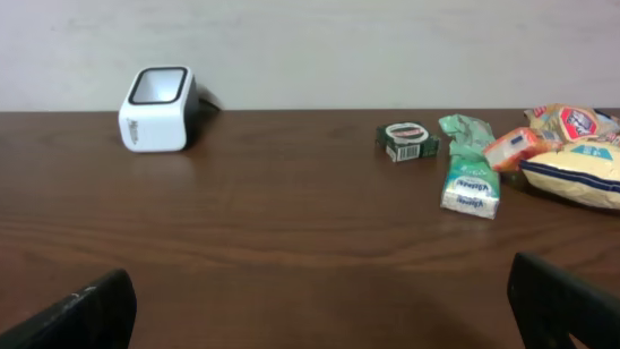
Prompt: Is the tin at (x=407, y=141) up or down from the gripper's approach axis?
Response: down

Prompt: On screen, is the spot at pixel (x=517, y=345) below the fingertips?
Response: yes

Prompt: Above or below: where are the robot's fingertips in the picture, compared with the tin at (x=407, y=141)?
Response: below

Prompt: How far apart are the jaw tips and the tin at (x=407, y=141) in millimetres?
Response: 388 mm

